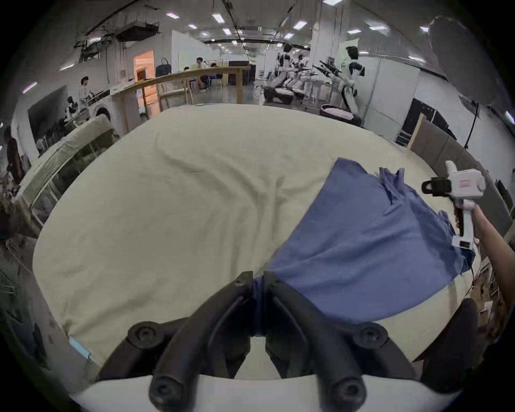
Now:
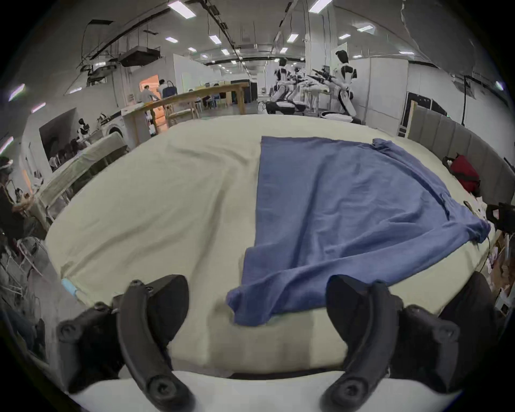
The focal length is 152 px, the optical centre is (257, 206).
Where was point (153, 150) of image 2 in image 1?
[138, 151]
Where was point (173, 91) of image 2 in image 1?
[167, 69]
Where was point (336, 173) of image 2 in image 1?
[356, 223]
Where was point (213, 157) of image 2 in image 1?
[213, 181]
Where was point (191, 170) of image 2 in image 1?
[188, 203]
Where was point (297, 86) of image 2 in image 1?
[298, 74]
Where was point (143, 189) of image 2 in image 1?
[130, 227]
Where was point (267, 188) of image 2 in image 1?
[287, 253]
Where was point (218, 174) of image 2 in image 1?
[224, 218]
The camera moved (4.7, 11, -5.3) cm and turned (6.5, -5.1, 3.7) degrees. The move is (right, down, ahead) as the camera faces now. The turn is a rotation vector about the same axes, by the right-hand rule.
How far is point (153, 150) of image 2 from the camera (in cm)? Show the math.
Same point in image 1: (138, 151)
Lens distortion: too large to triangulate
Estimated depth ~ 48.7 cm
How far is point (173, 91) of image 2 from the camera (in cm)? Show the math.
Same point in image 1: (167, 69)
Lens distortion: too large to triangulate
Estimated depth ~ 164.5 cm
